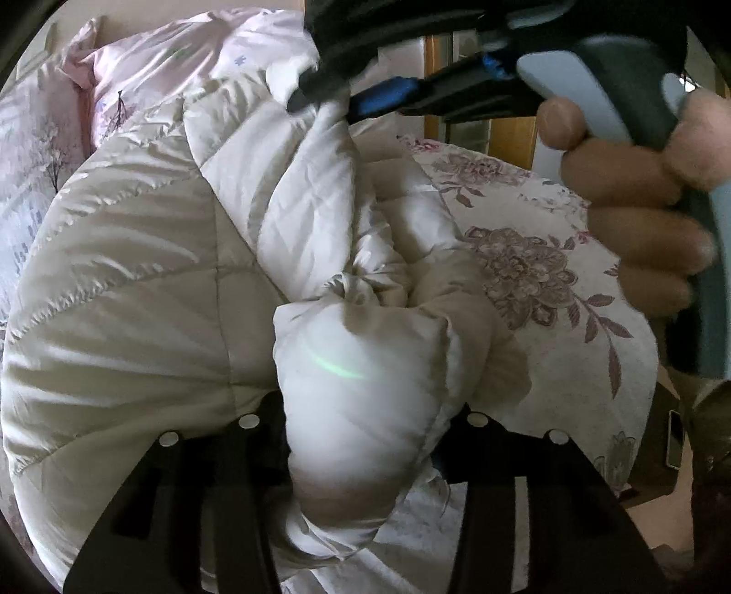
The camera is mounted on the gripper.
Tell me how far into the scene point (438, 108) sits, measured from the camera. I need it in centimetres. 11.9 cm
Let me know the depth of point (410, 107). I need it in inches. 4.7 in
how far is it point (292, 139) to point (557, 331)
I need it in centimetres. 20.0 cm
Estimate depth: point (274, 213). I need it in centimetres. 10.8 cm
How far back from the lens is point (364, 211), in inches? 4.1 in
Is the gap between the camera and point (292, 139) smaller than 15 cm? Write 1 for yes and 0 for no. 1
